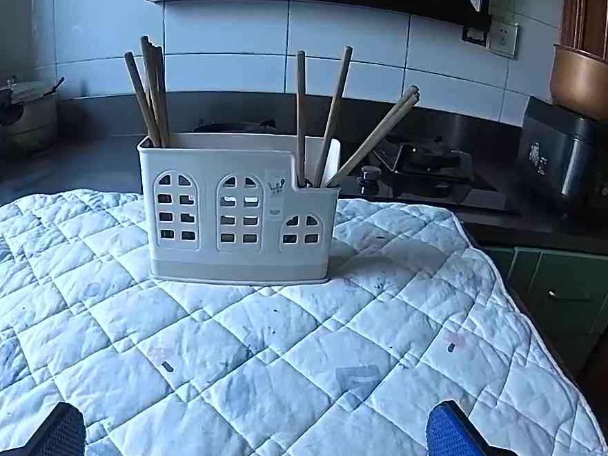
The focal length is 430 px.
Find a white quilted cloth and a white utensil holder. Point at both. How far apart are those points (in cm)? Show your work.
White quilted cloth: pixel (255, 454), depth ≈ 27.1 cm
White utensil holder: pixel (228, 217), depth ≈ 41.2 cm
Difference in the image plane ≈ 18.2 cm
Depth difference = 41.2 - 27.1 = 14.1 cm
Straight-line distance = √(difference in the image plane² + depth difference²) = √(18.2² + 14.1²) = 23.0 cm
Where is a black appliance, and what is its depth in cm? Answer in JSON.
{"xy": [582, 164], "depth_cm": 67.6}
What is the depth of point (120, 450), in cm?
26.9
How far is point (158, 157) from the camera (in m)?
0.376
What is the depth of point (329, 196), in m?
0.402
